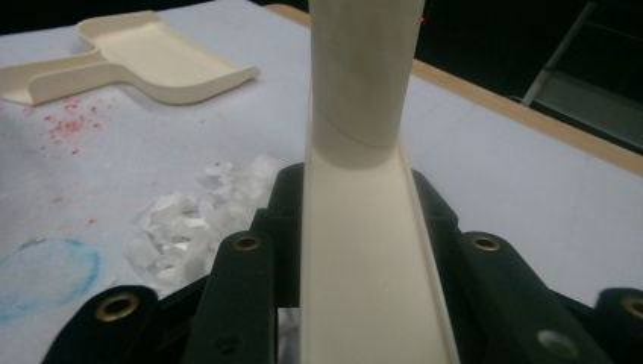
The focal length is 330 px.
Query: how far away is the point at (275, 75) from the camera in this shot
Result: 354 mm or so.
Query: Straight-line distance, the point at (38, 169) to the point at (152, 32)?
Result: Roughly 235 mm in a straight line.
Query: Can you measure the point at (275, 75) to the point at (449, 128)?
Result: Straight line: 189 mm.
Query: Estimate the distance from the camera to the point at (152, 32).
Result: It's roughly 380 mm from the lens.
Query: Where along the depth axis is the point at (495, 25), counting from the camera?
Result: Depth: 1474 mm.
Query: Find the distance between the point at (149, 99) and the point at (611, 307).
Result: About 320 mm.
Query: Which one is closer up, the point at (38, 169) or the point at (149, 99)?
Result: Should be the point at (38, 169).
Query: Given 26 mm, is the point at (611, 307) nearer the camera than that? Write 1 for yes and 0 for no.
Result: 0
